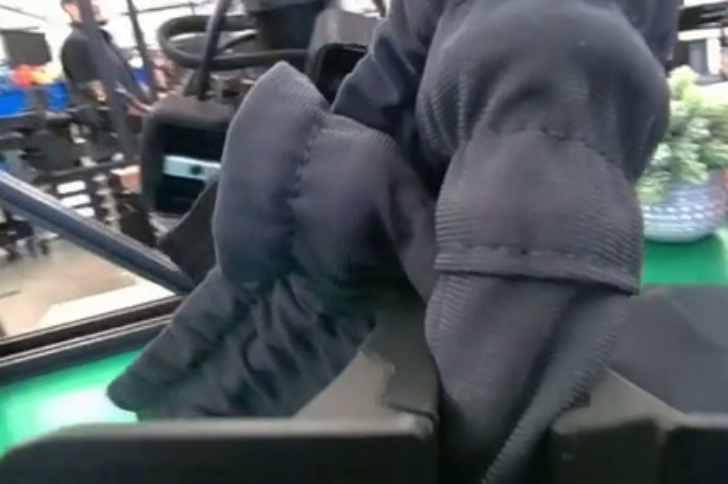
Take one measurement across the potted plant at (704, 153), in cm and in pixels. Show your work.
Real size ≈ 12.0 cm
Opposite edges: (680, 240), (720, 102)
Apparent size = sqrt((720 - 680)^2 + (240 - 102)^2) = 144 px
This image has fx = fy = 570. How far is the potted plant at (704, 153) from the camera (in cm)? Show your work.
Distance = focal length * real size / apparent size = 570 * 12.0 / 144 = 47.5 cm
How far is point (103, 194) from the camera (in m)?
1.74
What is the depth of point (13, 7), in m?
3.28
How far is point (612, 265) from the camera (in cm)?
7.1
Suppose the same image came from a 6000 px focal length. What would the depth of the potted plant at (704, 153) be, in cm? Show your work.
Distance = focal length * real size / apparent size = 6000 * 12.0 / 144 = 500.0 cm
